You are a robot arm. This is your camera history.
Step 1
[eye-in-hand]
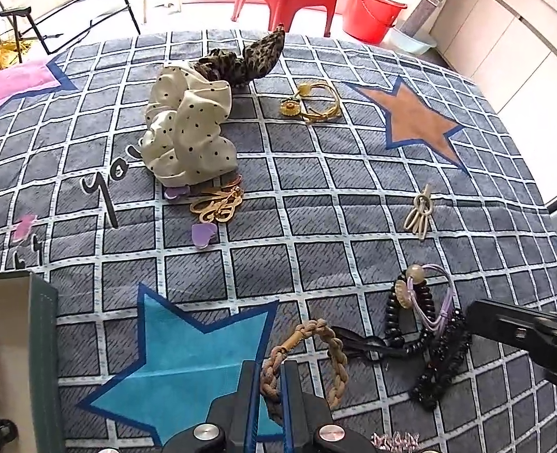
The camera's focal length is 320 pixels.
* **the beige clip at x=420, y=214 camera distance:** 26 cm
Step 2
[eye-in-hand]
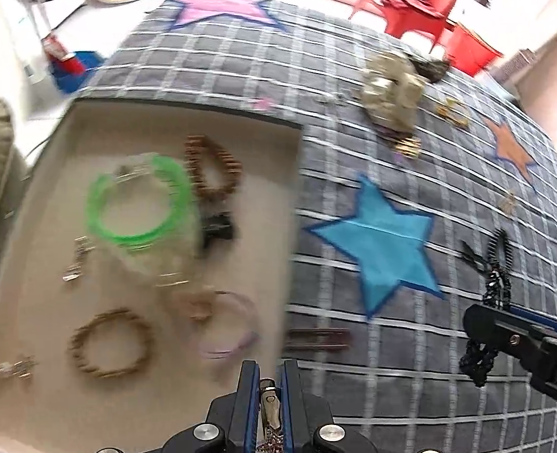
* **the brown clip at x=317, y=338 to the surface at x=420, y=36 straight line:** 216 cm
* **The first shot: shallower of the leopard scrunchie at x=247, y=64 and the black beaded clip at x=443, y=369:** The black beaded clip
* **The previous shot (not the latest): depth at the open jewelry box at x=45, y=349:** 14 cm
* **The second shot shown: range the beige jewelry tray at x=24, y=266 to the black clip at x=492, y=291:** 34 cm
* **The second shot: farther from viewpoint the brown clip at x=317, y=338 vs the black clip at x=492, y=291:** The brown clip
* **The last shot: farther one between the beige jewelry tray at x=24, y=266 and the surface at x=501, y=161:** The surface at x=501, y=161
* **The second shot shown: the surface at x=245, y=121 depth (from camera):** 26 cm
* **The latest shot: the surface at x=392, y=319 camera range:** 24 cm
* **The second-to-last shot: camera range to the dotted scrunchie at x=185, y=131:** 20 cm
